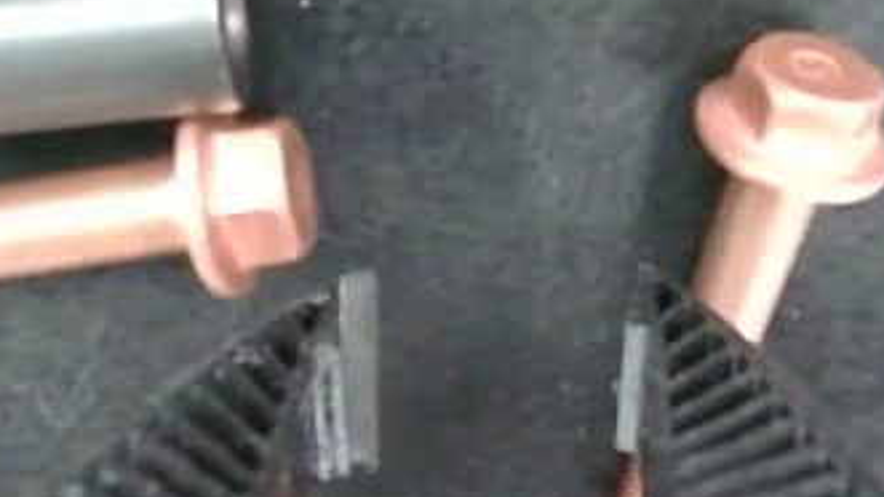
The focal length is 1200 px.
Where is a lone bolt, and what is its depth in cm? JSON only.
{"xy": [781, 185], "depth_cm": 12.4}
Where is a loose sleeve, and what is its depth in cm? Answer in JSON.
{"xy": [38, 36], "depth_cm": 11.5}
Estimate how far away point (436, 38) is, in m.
0.128
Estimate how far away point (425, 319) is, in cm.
14.5
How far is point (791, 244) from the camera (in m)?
0.133
